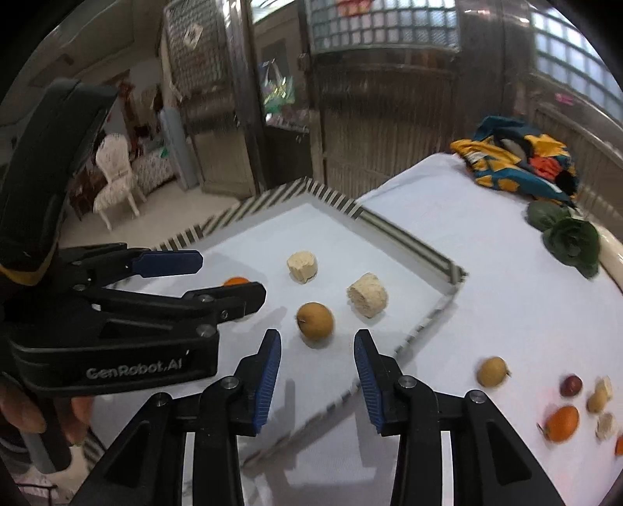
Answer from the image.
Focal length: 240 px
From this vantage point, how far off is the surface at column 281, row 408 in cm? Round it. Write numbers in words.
fourteen centimetres

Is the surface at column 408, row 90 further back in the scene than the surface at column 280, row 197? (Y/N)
Y

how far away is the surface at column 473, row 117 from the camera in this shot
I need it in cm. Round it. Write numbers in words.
forty-two centimetres

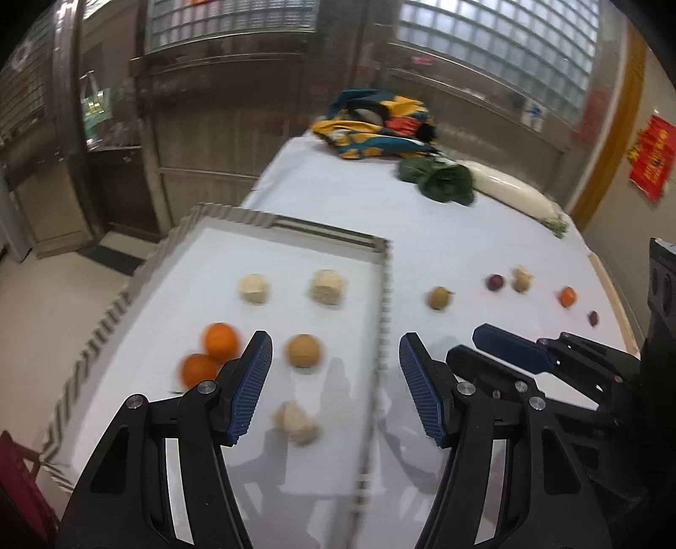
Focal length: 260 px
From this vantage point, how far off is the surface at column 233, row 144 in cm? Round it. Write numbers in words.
seventy-five centimetres

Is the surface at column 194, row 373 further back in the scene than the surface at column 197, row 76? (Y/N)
N

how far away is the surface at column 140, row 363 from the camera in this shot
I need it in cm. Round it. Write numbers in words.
seventeen centimetres

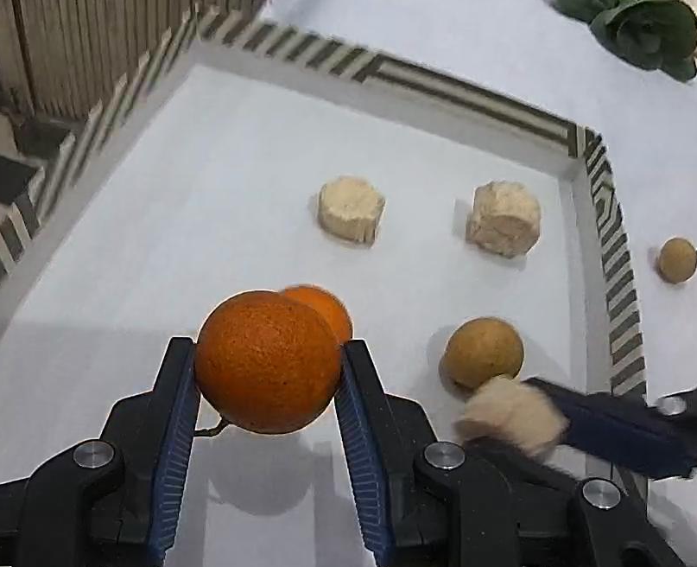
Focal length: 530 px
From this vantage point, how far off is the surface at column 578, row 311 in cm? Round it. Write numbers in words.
twenty-three centimetres

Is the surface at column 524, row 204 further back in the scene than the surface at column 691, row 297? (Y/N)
N

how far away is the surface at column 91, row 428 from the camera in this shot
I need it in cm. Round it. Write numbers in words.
fifteen centimetres

